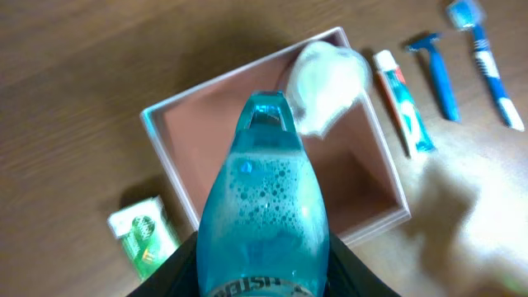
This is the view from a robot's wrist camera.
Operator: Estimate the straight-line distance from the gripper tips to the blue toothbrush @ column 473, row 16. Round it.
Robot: 16 inches
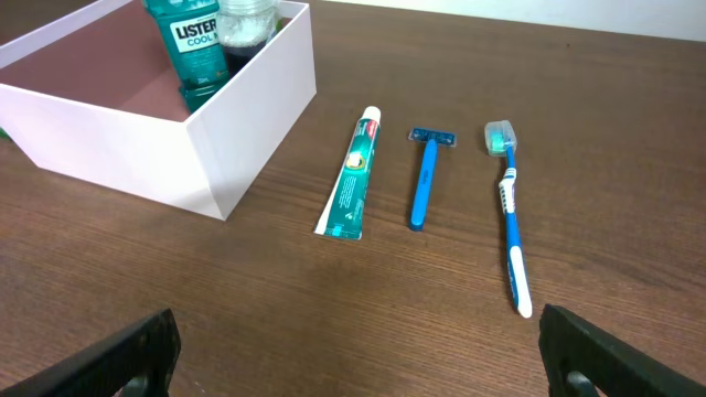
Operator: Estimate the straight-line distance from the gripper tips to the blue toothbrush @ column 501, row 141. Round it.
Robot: 11 inches
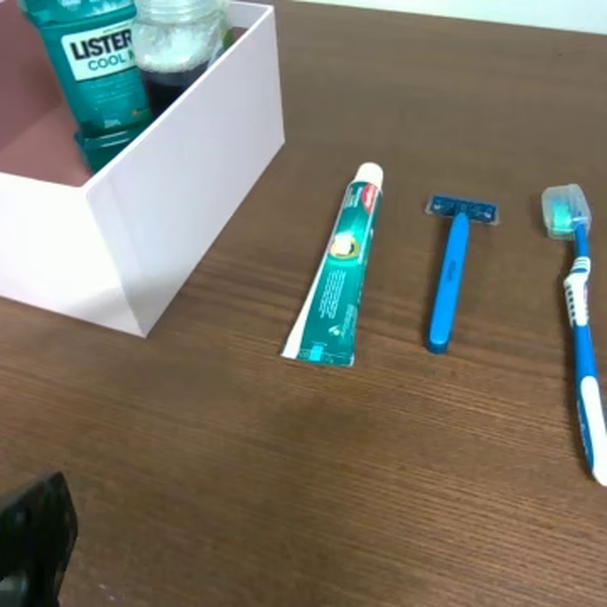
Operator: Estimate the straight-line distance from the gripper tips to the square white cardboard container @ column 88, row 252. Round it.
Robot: 7 inches
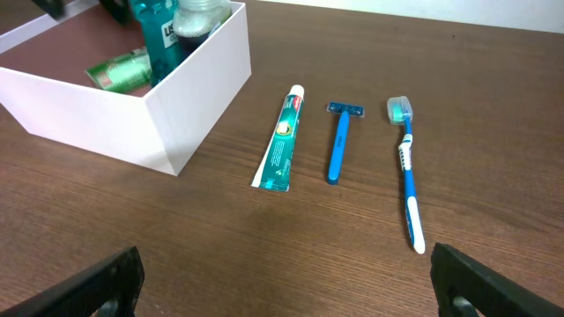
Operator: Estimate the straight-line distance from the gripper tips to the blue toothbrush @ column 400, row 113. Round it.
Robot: 11 inches
